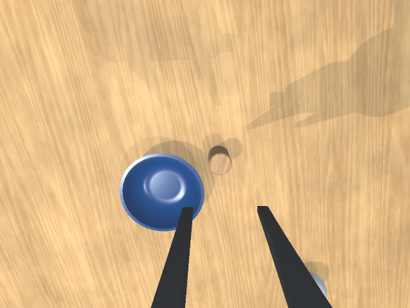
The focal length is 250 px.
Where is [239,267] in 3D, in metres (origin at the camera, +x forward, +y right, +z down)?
(0.312, 0.043, 0.139)

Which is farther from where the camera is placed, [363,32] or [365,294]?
[365,294]

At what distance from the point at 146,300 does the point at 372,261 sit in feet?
0.93

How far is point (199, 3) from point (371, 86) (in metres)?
0.19

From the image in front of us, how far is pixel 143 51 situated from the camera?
243 millimetres

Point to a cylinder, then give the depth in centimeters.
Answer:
(219, 161), 24.2 centimeters

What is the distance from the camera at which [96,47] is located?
9.50 inches

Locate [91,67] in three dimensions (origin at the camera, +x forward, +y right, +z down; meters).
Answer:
(0.246, -0.110, -0.084)

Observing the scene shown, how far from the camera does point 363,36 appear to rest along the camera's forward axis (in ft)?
0.79

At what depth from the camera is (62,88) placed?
251 mm

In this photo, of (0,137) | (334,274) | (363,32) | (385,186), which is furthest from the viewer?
(334,274)

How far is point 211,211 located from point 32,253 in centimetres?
22.0

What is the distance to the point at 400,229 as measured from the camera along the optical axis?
30.1 centimetres

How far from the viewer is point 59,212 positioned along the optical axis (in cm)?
28.8

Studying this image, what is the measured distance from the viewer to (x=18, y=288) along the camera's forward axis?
31.6 centimetres

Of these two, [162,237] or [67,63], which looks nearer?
[67,63]

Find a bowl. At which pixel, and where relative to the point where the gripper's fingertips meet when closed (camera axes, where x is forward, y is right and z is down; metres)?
(160,191), offset (0.119, -0.061, 0.006)

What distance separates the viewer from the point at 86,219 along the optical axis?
29.1 cm
